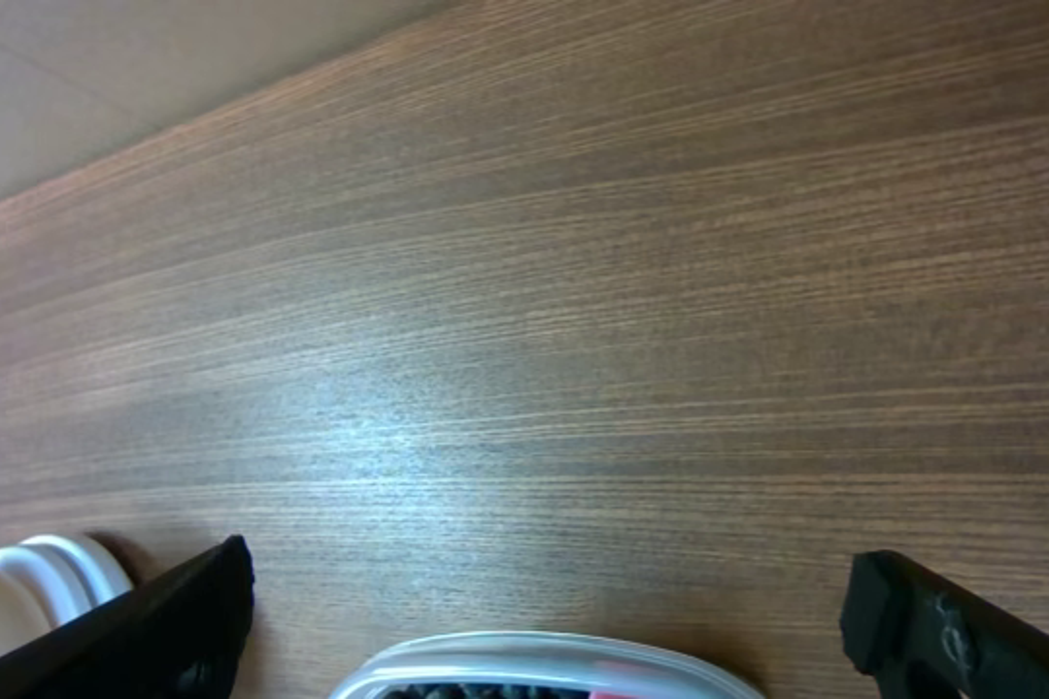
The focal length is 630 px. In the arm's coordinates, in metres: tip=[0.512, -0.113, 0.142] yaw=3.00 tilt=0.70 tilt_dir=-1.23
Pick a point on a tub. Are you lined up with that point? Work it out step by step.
Tub: pixel (548, 657)
Where the gripper would land if it went straight down: (711, 509)
Error right in the picture: about -0.037 m
Error up in the picture: about -0.038 m
Picture right, in the arm's axes = (cos(yaw), sin(yaw)) = (cos(3.00), sin(3.00)) = (-0.990, 0.141)
Picture up, in the arm's axes = (-sin(yaw), cos(yaw)) = (-0.141, -0.990)
Move = error right * picture right + error up * picture up = -0.037 * (-0.990, 0.141) + (-0.038) * (-0.141, -0.990) = (0.042, 0.032) m
Target = tip + move = (0.512, -0.113) + (0.042, 0.032) = (0.554, -0.081) m
Distance to move = sqrt(0.042^2 + 0.032^2) = 0.053 m
Lined up (within 0.02 m)? 0.053 >= 0.02, so no
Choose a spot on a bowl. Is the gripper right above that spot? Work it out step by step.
Bowl: pixel (22, 595)
Where the gripper would land if it went straight down: (711, 509)
Error right in the picture: about -0.343 m
Error up in the picture: about -0.052 m
Picture right, in the arm's axes = (cos(yaw), sin(yaw)) = (cos(3.00), sin(3.00)) = (-0.990, 0.141)
Picture up, in the arm's axes = (-sin(yaw), cos(yaw)) = (-0.141, -0.990)
Move = error right * picture right + error up * picture up = -0.343 * (-0.990, 0.141) + (-0.052) * (-0.141, -0.990) = (0.347, 0.003) m
Target = tip + move = (0.512, -0.113) + (0.347, 0.003) = (0.859, -0.110) m
Distance to move = sqrt(0.347^2 + 0.003^2) = 0.347 m
Lined up (within 0.02 m)? 0.347 >= 0.02, so no
